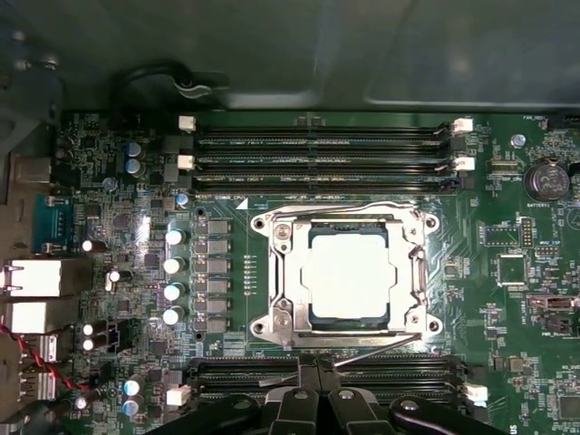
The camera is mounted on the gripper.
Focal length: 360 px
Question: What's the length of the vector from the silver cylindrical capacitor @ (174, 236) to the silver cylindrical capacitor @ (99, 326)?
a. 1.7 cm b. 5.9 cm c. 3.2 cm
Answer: b

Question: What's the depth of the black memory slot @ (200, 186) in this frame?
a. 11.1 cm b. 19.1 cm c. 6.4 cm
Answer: b

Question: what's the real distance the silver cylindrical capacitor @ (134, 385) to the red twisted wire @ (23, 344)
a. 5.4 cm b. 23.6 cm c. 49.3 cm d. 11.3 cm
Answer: a

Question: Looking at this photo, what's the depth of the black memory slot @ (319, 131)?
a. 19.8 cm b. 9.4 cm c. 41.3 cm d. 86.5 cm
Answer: a

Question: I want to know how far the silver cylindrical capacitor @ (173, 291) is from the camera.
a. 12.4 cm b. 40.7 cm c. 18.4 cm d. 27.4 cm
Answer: c

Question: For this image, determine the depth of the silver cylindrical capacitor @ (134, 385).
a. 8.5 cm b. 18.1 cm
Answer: b

